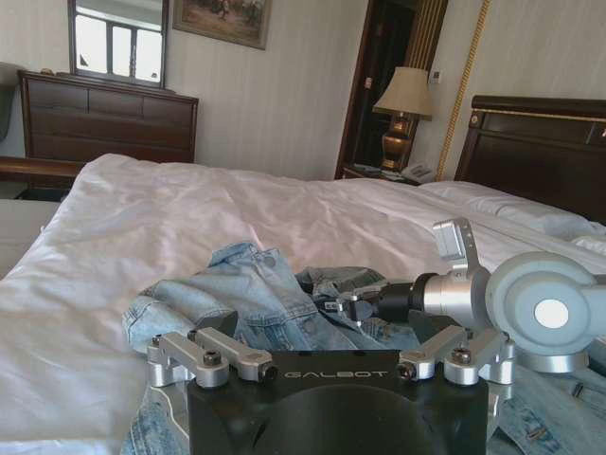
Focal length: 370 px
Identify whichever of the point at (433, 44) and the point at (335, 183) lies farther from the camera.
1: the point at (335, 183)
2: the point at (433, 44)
2: the point at (433, 44)
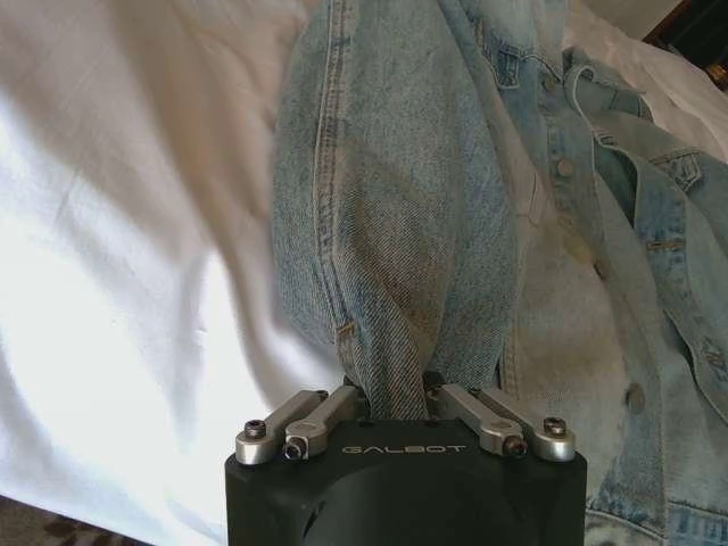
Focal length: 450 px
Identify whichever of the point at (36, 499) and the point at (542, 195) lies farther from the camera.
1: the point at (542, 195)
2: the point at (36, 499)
1: the point at (542, 195)
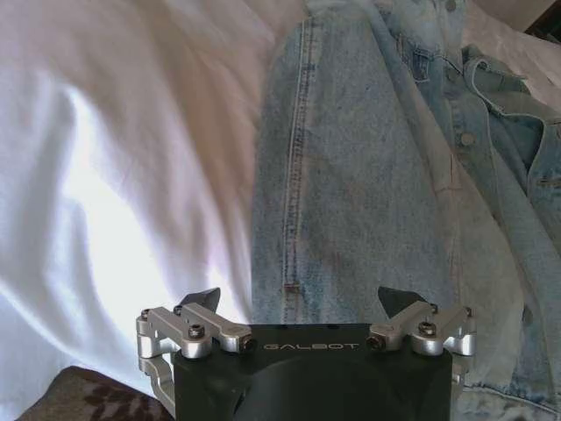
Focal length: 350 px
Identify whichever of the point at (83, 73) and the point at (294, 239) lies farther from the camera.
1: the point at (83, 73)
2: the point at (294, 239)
2: the point at (294, 239)
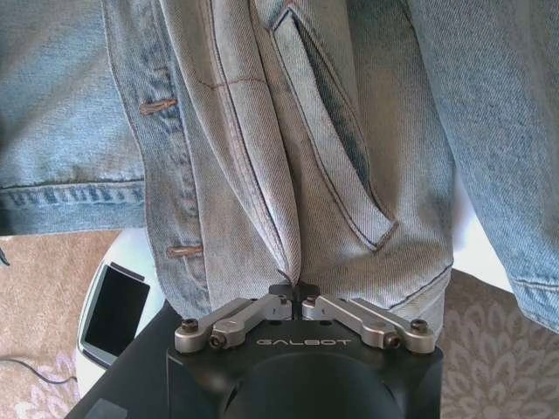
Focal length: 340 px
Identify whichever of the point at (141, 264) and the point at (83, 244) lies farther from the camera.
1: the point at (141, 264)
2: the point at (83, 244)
2: the point at (83, 244)
